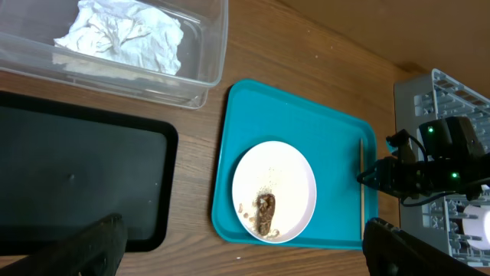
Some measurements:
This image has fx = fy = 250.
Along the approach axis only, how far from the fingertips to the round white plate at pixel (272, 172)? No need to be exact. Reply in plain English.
Approx. 33 centimeters.
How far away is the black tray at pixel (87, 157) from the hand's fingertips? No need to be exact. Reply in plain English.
It's 35 centimeters.
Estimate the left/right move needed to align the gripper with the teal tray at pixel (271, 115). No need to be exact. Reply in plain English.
Just about 5 centimeters right.
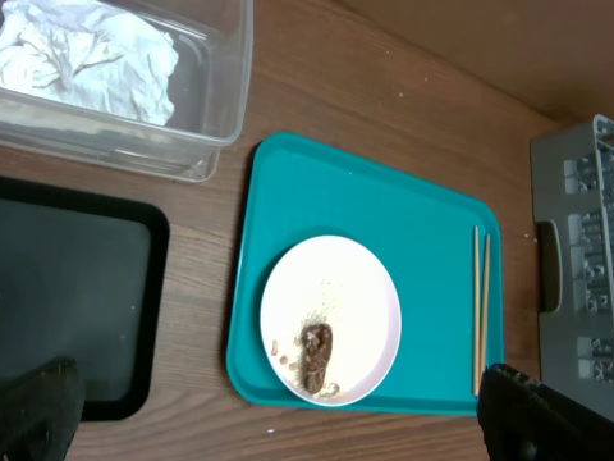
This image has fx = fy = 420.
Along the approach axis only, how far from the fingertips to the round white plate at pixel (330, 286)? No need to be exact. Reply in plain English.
Approx. 33 centimeters.
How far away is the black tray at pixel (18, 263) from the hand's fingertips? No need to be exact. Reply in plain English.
It's 35 centimeters.
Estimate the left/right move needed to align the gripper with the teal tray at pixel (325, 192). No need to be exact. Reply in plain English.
Just about 5 centimeters right.
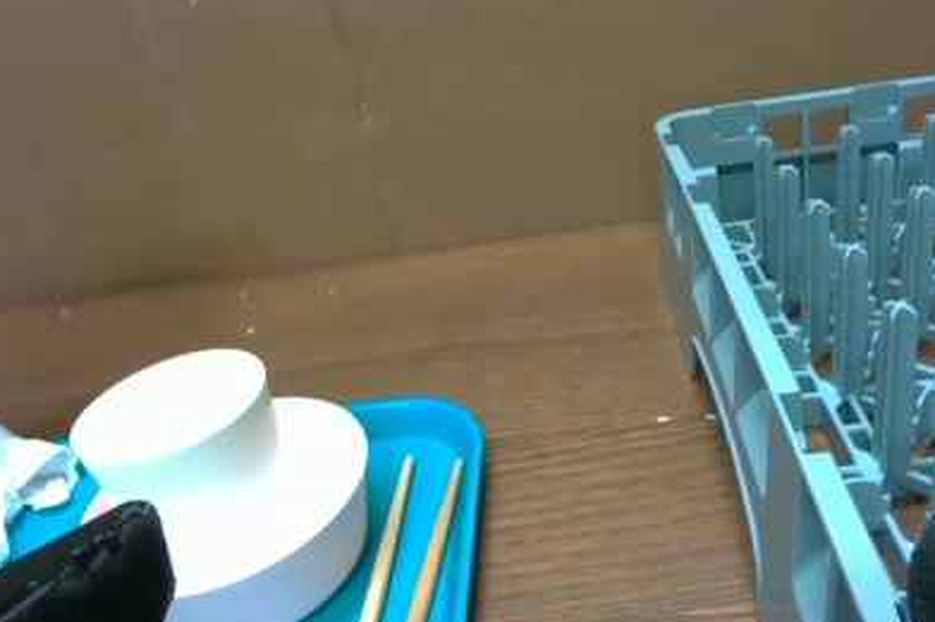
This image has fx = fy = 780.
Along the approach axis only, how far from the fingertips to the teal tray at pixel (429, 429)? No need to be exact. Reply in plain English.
Approx. 27 centimeters.
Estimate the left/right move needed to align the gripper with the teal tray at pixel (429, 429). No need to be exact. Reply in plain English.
Just about 6 centimeters left.
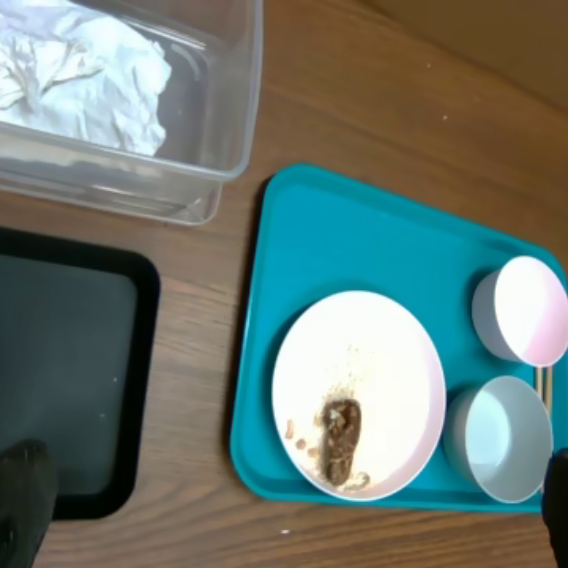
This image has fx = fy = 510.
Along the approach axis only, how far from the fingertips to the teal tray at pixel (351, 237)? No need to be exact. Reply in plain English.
Approx. 42 centimeters.
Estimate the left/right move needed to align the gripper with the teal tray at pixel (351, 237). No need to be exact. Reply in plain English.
Just about 5 centimeters right.
